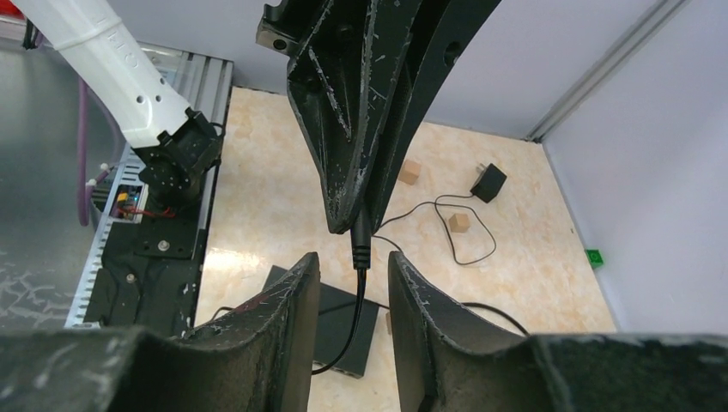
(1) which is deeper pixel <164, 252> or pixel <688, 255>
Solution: pixel <688, 255>
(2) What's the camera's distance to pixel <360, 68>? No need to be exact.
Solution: 15cm
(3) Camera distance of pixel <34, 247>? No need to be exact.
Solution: 44cm
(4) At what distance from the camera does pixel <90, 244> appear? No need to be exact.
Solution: 46cm
